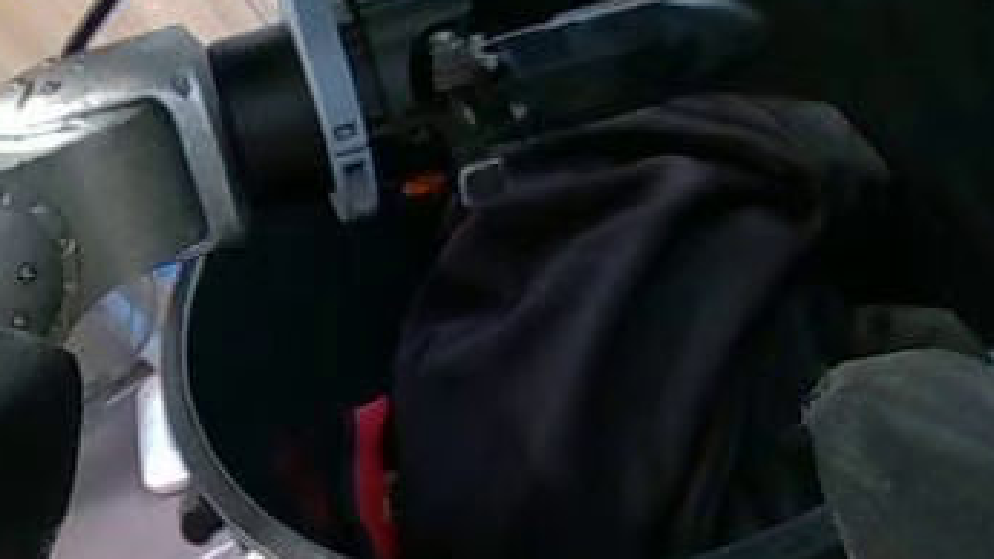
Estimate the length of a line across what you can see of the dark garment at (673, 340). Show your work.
Actual size ≈ 16.4 cm
Endpoints: (401, 340), (851, 340)
Size in pixels = 851 − 401 = 450 px
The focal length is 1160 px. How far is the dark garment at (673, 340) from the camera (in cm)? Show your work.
Distance from the camera = focal length × actual size / size in pixels = 1160 × 16.4 / 450 = 42.3 cm
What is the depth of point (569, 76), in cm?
35.4
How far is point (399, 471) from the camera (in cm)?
46.5
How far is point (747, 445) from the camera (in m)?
0.386
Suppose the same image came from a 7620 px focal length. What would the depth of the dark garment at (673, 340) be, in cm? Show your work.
Distance from the camera = focal length × actual size / size in pixels = 7620 × 16.4 / 450 = 277.7 cm
